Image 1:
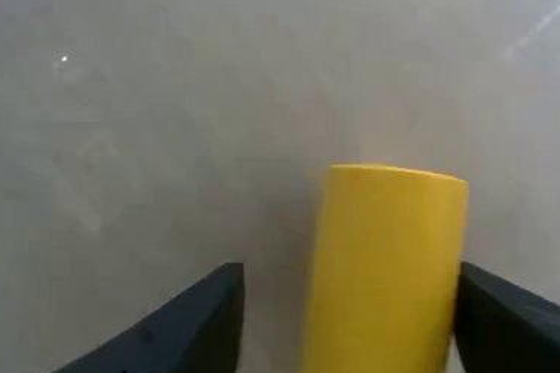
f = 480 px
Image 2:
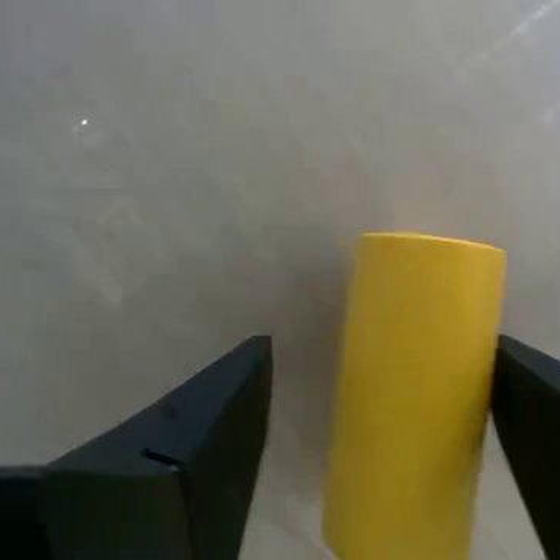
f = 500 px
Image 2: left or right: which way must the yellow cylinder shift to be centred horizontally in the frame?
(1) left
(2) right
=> 1
